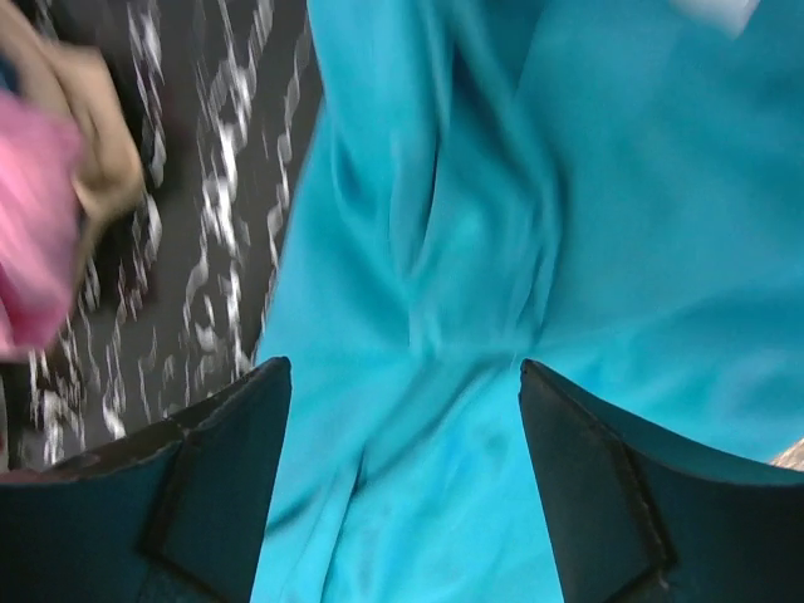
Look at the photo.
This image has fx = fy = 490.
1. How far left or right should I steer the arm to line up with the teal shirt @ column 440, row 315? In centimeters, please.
1.6 centimeters right
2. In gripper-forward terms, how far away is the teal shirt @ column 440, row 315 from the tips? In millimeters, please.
48 millimeters
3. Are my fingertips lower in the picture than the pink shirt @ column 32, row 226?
yes
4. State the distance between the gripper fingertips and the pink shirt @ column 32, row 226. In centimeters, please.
26.1 centimeters
